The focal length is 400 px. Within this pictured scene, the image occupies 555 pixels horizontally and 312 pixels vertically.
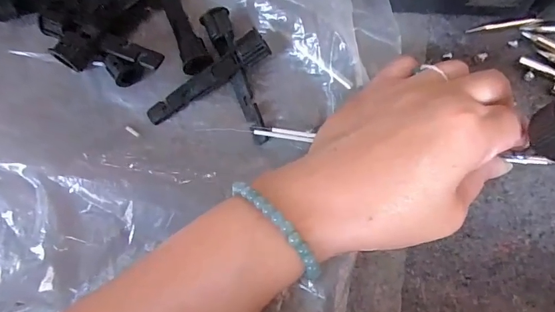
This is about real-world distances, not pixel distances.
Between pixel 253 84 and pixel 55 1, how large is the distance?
0.431 feet

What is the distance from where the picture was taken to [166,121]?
9.62 inches

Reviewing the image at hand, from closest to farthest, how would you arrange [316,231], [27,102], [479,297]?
[316,231] → [479,297] → [27,102]

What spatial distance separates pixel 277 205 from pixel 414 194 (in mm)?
56

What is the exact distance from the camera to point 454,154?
0.16 metres

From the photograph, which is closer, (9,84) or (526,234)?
(526,234)

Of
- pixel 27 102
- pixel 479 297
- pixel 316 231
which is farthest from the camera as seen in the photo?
pixel 27 102

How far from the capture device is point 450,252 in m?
0.22

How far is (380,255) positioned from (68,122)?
0.652 ft

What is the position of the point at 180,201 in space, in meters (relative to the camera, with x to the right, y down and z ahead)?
(-0.055, 0.026, 0.226)

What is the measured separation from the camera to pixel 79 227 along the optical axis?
0.23m

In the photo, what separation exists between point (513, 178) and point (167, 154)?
19.6 centimetres

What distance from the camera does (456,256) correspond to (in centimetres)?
21.5

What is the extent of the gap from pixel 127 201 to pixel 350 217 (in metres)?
0.13

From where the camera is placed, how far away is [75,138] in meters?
0.24

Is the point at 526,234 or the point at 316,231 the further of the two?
the point at 526,234

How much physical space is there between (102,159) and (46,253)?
60mm

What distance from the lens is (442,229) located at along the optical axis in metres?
0.17

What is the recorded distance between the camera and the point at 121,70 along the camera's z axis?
239 mm

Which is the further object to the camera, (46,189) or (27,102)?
(27,102)

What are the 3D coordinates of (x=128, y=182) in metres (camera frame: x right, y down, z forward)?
(-0.084, 0.015, 0.225)

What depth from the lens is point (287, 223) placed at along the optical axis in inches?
6.27

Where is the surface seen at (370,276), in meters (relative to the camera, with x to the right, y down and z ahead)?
(0.051, 0.066, 0.217)
